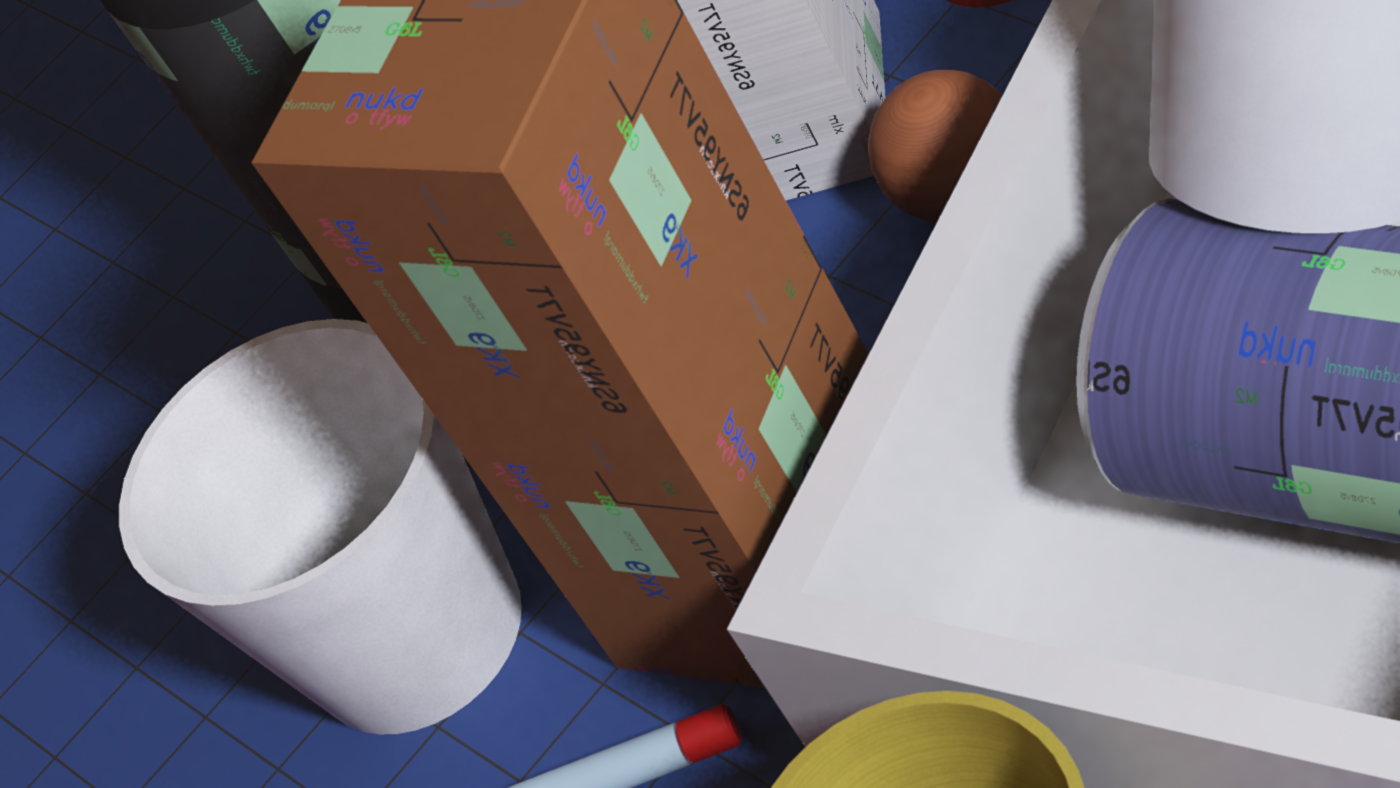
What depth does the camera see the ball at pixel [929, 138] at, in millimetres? 843 mm
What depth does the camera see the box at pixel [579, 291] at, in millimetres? 669 mm
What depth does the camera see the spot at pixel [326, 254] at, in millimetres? 694 mm
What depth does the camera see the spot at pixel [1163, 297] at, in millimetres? 728 mm
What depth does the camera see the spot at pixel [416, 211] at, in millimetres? 665 mm
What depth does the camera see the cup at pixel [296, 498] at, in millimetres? 852 mm
